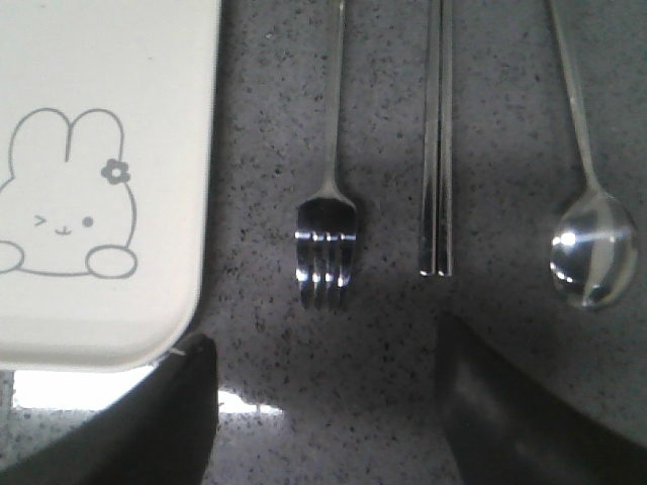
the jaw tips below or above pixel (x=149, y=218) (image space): Below
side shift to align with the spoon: Right 11 cm
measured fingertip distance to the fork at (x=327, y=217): 9 cm
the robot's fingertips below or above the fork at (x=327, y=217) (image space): Below
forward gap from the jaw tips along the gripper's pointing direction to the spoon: 10 cm
